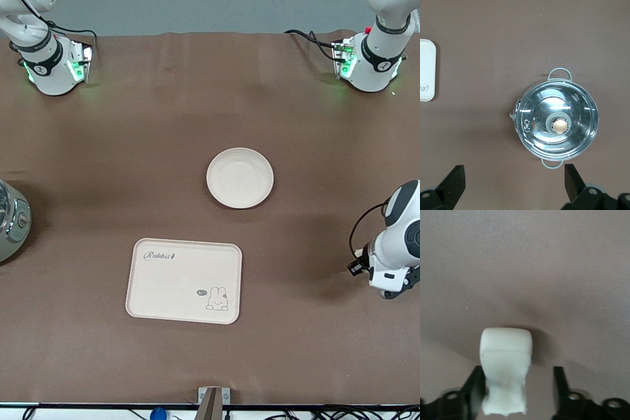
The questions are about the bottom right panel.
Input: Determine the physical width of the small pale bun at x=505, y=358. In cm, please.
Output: 3.0
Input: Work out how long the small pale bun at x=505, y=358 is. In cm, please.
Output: 6.0
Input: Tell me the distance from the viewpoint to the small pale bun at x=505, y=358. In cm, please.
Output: 14.6
